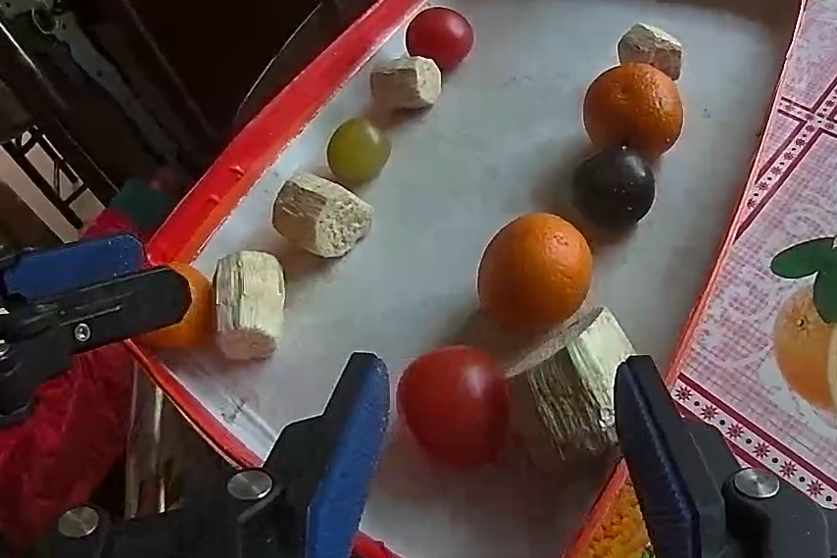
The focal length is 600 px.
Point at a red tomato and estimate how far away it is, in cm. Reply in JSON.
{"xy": [455, 404], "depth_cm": 14.8}
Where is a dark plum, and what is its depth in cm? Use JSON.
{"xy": [612, 183], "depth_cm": 19.2}
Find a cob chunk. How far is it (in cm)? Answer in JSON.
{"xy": [572, 394], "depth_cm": 13.8}
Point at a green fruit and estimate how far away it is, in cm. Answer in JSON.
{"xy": [357, 149], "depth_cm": 24.3}
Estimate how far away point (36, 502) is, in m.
0.40
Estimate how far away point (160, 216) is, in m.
0.63
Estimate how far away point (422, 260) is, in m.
0.22
